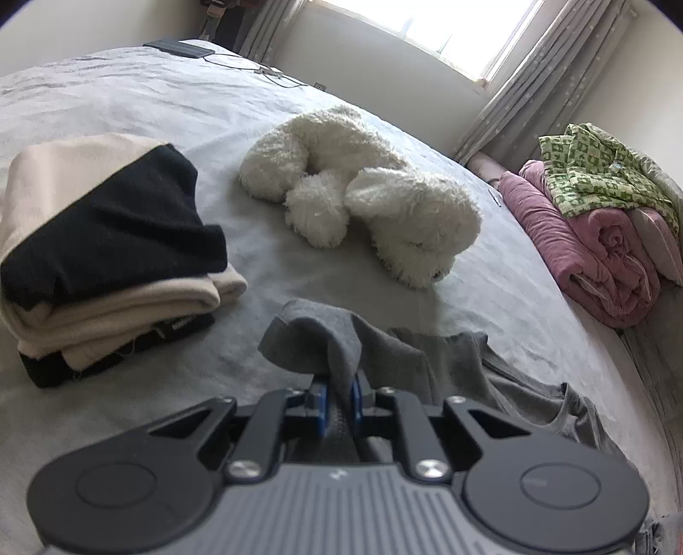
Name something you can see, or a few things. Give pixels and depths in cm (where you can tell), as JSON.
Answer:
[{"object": "curtained window", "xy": [427, 21]}, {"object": "bed", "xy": [127, 98], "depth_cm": 38.5}, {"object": "white plush dog", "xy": [363, 192], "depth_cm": 29.1}]

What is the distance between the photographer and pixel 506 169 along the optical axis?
1.770 metres

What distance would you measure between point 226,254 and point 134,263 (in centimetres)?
6.5

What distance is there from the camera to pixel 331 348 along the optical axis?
13.3 centimetres

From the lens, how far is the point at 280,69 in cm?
177.3

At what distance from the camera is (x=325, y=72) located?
1.771 meters

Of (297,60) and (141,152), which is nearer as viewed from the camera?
(141,152)

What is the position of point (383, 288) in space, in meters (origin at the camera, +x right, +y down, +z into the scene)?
(0.045, -0.014, 0.317)

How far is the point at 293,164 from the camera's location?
1.039ft

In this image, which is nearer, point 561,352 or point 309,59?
point 561,352

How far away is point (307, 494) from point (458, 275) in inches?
16.54

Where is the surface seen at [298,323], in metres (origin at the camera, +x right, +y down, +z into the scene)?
(-0.017, 0.009, 0.139)

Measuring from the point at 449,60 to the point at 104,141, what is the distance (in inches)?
93.77

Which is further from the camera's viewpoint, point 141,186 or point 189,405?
point 141,186

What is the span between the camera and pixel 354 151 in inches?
13.23

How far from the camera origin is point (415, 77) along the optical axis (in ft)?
5.639

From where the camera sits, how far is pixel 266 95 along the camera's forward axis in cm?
66.9

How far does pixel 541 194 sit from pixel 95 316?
1.200 m
